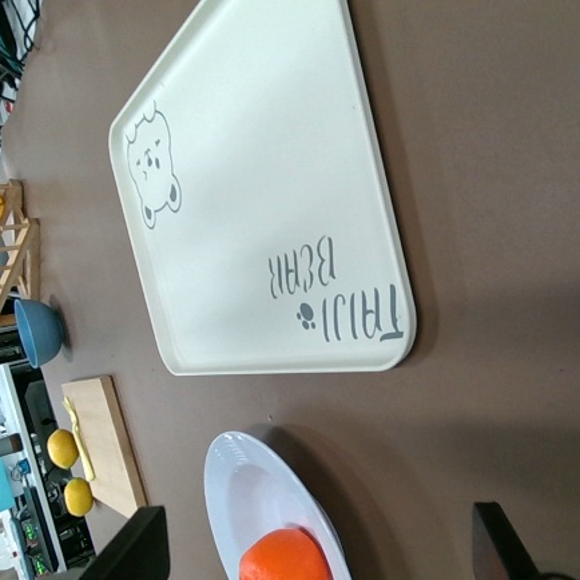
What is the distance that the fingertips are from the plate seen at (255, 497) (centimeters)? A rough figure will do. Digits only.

32

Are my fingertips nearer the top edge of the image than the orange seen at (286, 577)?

yes

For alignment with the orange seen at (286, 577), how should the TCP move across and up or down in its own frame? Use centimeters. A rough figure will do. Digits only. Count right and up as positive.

(-4, -15)

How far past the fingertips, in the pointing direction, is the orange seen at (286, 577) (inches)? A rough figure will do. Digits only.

8

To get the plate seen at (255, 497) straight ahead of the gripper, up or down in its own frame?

down

